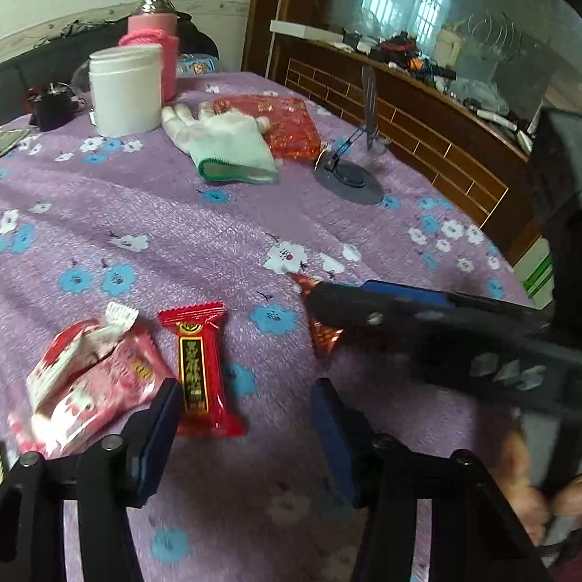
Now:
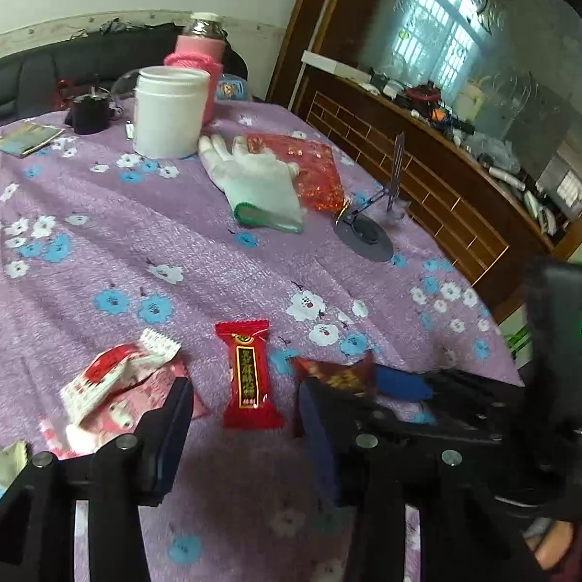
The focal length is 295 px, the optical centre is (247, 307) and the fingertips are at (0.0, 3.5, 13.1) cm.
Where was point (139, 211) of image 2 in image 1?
[100, 188]
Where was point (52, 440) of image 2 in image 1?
[21, 433]
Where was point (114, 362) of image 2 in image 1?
[69, 339]
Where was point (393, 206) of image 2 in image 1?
[374, 143]
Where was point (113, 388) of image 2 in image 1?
[71, 367]
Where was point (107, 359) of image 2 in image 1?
[64, 337]
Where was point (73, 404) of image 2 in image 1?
[32, 391]
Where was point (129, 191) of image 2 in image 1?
[91, 171]
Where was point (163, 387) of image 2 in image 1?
[124, 360]
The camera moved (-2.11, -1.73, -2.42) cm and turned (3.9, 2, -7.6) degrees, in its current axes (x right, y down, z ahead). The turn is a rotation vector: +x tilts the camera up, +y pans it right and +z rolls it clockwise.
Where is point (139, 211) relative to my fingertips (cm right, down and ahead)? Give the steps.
In image 1: (100, 188)
Lens distortion: too large to triangulate
Estimated depth ~ 23.3 cm
Right of the camera ~ -9.3 cm
Down from the camera ~ -8.2 cm
From the fingertips = (right, down, depth) - fingertips = (-9.3, -8.2, 23.3) - (0.0, 3.5, 13.1) = (-9.3, -11.7, 10.2) cm
Would closing now pinch that exact spot? no
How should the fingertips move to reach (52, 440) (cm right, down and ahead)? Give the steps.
In image 1: (21, 433)
Lens distortion: too large to triangulate
Estimated depth ~ 12.3 cm
Right of the camera ~ -10.6 cm
Down from the camera ~ 7.3 cm
From the fingertips = (right, down, depth) - fingertips = (-10.6, 7.3, 12.3) - (0.0, 3.5, 13.1) = (-10.6, 3.8, -0.8) cm
Would closing now pinch that exact spot? no
